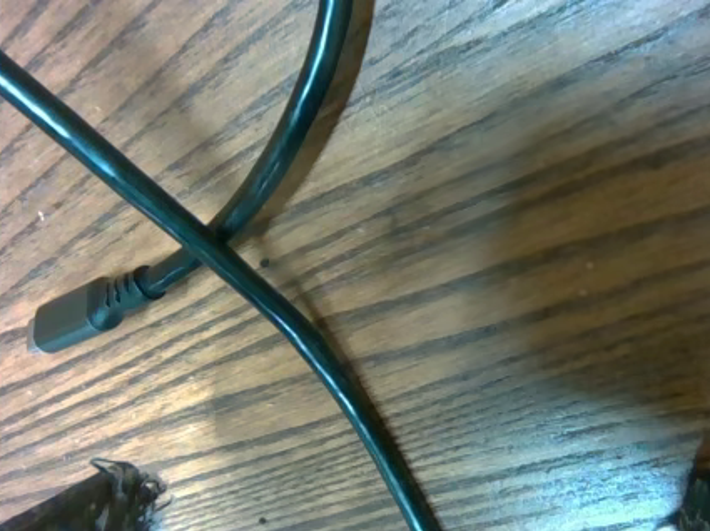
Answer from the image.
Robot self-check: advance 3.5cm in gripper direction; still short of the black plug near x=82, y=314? No.
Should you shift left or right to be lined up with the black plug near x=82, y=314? Left.
